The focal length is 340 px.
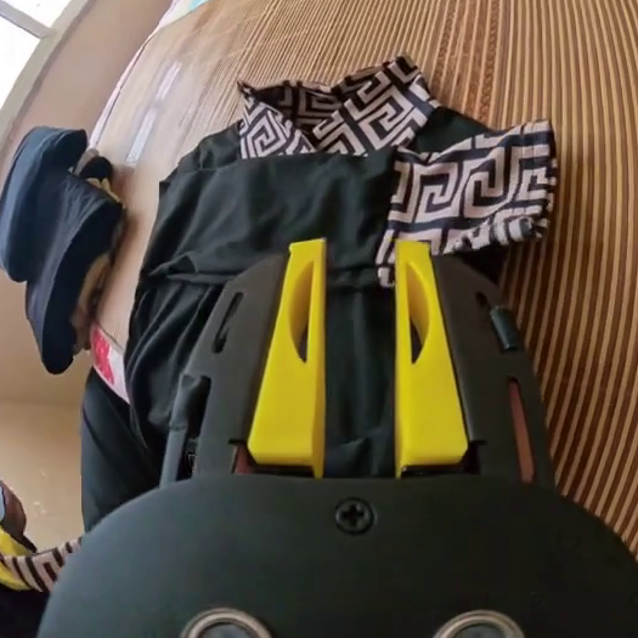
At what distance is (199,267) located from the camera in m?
0.432

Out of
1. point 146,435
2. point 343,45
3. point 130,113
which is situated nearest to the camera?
point 343,45

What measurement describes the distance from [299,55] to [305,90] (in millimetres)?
158

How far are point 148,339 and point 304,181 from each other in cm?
33.6

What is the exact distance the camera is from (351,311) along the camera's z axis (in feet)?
1.030

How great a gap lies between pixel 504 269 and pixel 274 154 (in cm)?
30.1

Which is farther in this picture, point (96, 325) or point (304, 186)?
point (96, 325)

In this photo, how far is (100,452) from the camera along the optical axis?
0.633m

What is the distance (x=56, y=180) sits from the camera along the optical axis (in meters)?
0.703

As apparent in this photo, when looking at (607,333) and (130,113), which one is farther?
(130,113)

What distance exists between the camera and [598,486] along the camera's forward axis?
0.611 feet

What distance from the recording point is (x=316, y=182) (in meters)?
0.344

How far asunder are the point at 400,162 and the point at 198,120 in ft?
1.582

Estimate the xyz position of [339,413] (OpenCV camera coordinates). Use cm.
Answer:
(1.7, 8.6, 30.8)

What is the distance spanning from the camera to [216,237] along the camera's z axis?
43.1cm

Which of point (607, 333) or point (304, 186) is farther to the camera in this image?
point (304, 186)

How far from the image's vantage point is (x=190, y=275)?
453mm

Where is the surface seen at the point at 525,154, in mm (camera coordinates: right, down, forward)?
(166, -127, 220)

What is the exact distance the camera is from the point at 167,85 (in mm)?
732

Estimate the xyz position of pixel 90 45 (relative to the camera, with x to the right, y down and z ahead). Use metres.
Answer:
(-1.323, -1.392, 1.245)

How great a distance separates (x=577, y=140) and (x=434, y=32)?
24.3 centimetres

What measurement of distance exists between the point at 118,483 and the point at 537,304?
76.7cm

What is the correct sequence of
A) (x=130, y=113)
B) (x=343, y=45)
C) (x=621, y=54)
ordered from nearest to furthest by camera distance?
(x=621, y=54) < (x=343, y=45) < (x=130, y=113)
